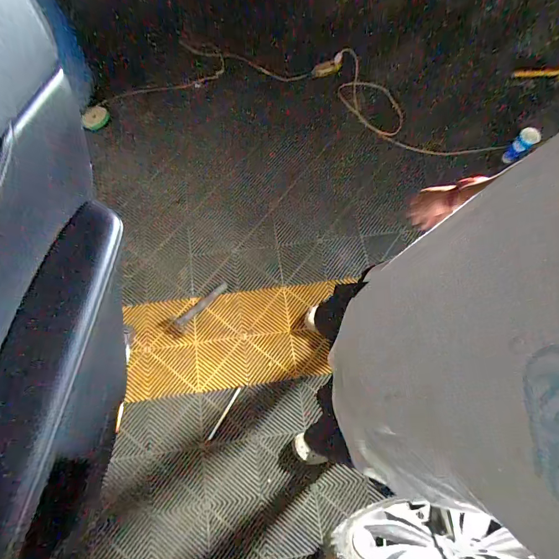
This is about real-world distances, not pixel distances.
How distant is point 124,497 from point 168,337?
1.896 ft

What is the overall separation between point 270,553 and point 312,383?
22.98 inches

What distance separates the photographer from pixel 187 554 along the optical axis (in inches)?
46.03

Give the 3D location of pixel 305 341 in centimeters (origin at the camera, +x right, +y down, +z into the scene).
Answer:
(10.6, 25.6, 142.5)

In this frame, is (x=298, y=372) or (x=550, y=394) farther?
(x=298, y=372)

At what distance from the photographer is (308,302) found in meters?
1.49

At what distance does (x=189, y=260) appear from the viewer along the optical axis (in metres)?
1.47

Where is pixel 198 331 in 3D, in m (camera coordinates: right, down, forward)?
(-0.341, 0.217, 1.446)

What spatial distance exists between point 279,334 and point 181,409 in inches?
19.07

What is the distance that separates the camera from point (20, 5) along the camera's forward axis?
31.4cm

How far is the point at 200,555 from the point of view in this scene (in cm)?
117.2

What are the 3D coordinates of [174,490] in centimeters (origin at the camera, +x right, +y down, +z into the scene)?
(-38.3, 76.8, 125.5)

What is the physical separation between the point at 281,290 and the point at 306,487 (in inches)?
30.43

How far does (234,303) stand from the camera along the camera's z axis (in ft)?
4.94

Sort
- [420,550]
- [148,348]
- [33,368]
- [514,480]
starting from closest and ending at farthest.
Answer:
[514,480], [33,368], [420,550], [148,348]

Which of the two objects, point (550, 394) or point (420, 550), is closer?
point (550, 394)

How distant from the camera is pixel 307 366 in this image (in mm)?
1398

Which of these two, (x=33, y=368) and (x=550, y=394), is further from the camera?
(x=33, y=368)

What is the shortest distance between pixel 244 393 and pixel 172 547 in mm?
547

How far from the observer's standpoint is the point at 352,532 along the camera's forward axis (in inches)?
40.21

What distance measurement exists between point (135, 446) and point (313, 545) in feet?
2.40

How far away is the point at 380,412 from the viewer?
447mm

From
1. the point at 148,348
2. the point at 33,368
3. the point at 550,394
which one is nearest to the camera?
the point at 550,394
